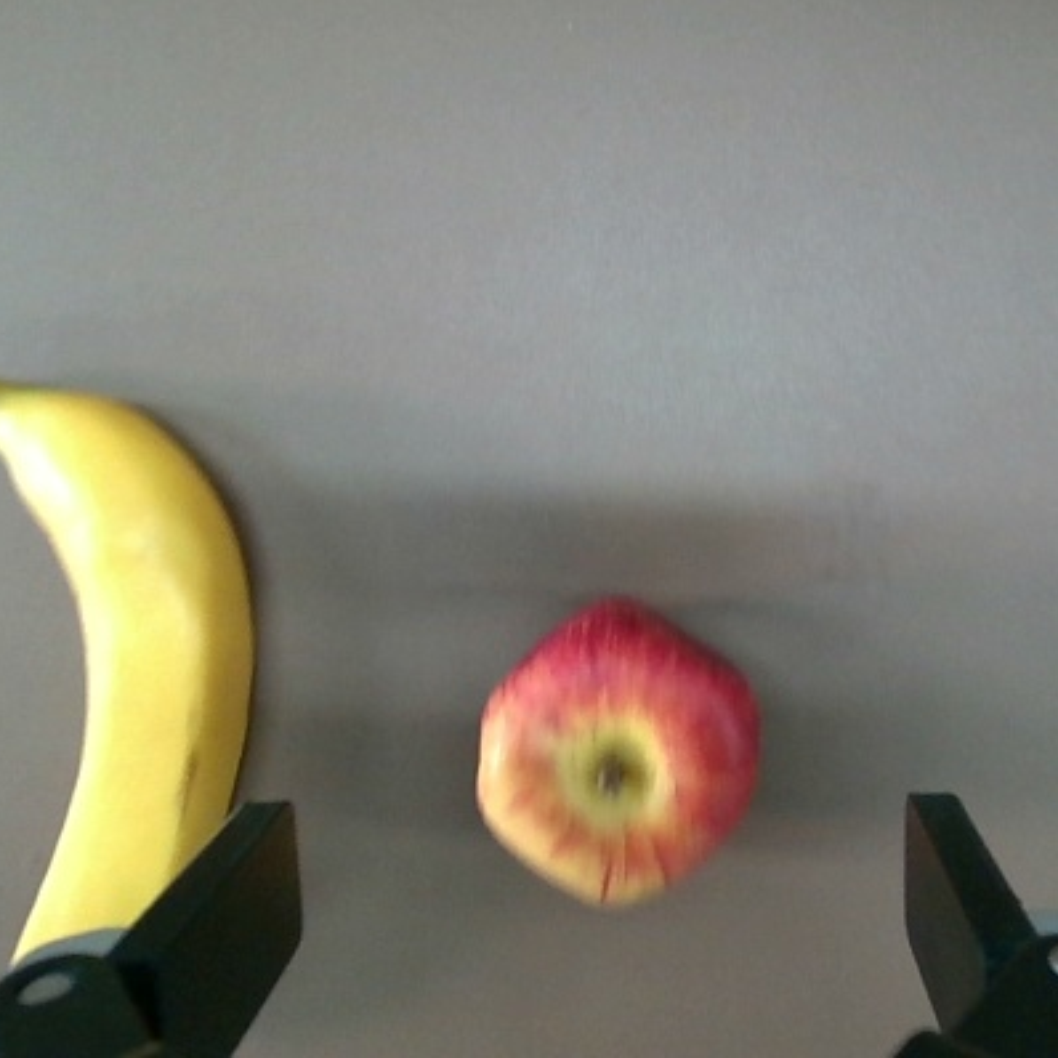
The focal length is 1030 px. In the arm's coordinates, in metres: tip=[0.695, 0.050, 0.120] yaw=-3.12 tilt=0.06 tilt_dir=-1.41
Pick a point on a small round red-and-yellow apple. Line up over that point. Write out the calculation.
Small round red-and-yellow apple: at (618, 748)
Going straight down, the gripper lands at: (636, 670)
Error right in the image ≈ -0.004 m
Error up in the image ≈ -0.019 m
Image right, in the arm's axes = (cos(yaw), sin(yaw)) = (cos(-3.12), sin(-3.12)) = (-1.000, -0.022)
Image up, in the arm's axes = (-sin(yaw), cos(yaw)) = (0.022, -1.000)
Move = error right × image right + error up × image up = -0.004 × (-1.000, -0.022) + (-0.019) × (0.022, -1.000) = (0.004, 0.019) m
Goal = tip + move = (0.695, 0.050) + (0.004, 0.019) = (0.699, 0.069) m
Length of the move = √(0.004² + 0.019²) = 0.019 m
Lined up to begin with (within 0.02 m)? 0.019 < 0.02, so yes
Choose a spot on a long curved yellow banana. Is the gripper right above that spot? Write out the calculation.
Long curved yellow banana: at (128, 663)
Going straight down, the gripper lands at: (636, 670)
Error right in the image ≈ -0.132 m
Error up in the image ≈ 0.002 m
Image right, in the arm's axes = (cos(yaw), sin(yaw)) = (cos(-3.12), sin(-3.12)) = (-1.000, -0.022)
Image up, in the arm's axes = (-sin(yaw), cos(yaw)) = (0.022, -1.000)
Move = error right × image right + error up × image up = -0.132 × (-1.000, -0.022) + 0.002 × (0.022, -1.000) = (0.132, 0.001) m
Goal = tip + move = (0.695, 0.050) + (0.132, 0.001) = (0.827, 0.051) m
Length of the move = √(0.132² + 0.001²) = 0.132 m
Lined up (within 0.02 m)? 0.132 ≥ 0.02, so no
